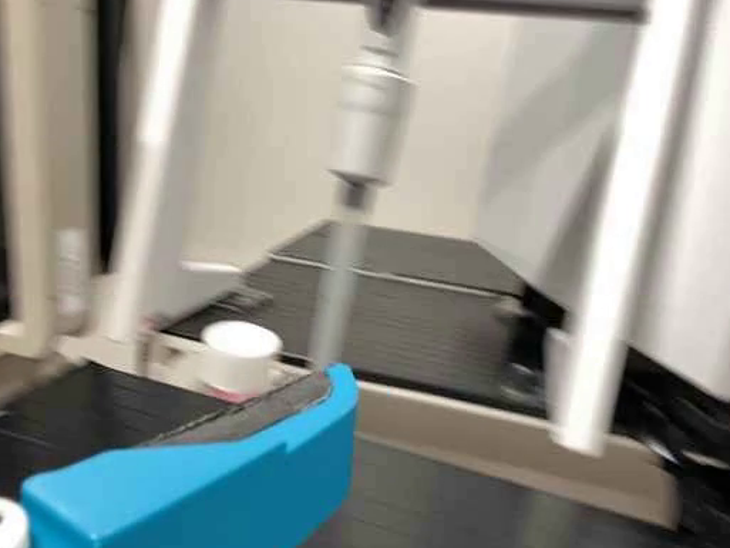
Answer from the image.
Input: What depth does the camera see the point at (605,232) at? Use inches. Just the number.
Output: 12.3
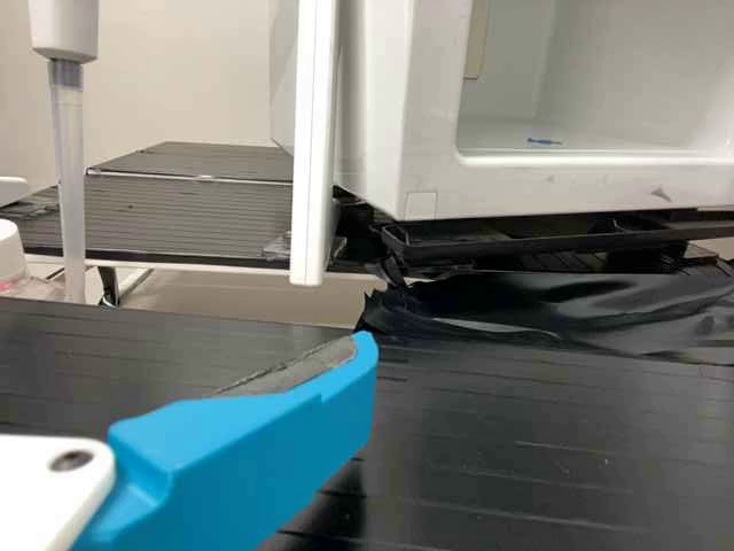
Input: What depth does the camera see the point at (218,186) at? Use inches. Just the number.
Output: 20.9
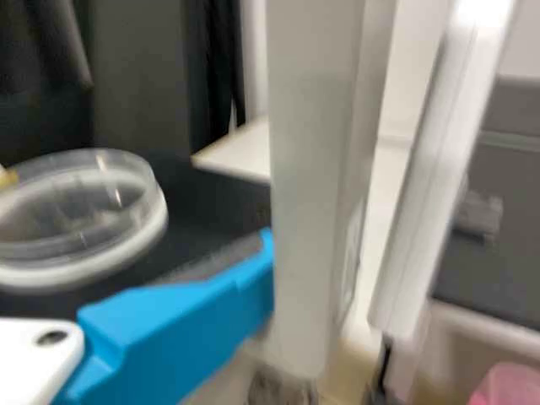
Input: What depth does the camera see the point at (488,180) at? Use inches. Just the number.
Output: 10.6
